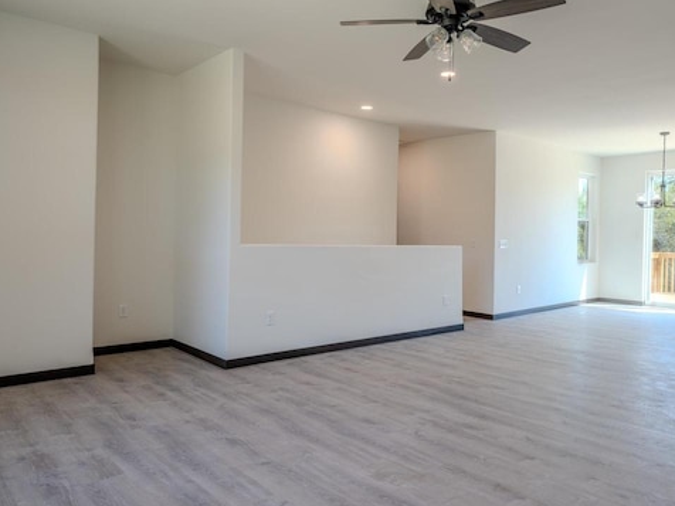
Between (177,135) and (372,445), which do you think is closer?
(372,445)

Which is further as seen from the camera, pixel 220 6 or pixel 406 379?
pixel 406 379

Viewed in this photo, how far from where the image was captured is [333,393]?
3.93 m

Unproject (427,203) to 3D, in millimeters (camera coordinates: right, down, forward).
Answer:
(1463, -803, 8344)

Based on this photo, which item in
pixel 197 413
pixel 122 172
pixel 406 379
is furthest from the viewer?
pixel 122 172

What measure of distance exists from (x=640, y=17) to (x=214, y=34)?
3.18 meters

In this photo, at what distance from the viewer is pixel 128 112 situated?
17.0 ft

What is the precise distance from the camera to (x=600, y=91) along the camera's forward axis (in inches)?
207

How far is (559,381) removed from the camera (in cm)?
421

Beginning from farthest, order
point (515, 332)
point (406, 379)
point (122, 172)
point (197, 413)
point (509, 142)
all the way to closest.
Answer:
point (509, 142) > point (515, 332) > point (122, 172) > point (406, 379) > point (197, 413)

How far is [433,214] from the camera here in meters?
8.26

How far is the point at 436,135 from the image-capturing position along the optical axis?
314 inches

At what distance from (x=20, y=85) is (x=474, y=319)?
5979 mm

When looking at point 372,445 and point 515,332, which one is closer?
point 372,445

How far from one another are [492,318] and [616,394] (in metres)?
3.56

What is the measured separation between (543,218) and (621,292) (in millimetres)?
2513

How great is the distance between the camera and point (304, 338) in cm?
515

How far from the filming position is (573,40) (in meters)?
3.93

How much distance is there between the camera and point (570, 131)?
7.28 m

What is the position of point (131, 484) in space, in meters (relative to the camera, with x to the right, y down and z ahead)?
(-0.96, 1.08, 2.54)

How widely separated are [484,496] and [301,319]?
2.97 meters

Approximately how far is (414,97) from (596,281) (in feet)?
19.3

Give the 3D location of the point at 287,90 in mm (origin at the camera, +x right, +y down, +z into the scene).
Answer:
(-542, -1782, 5722)
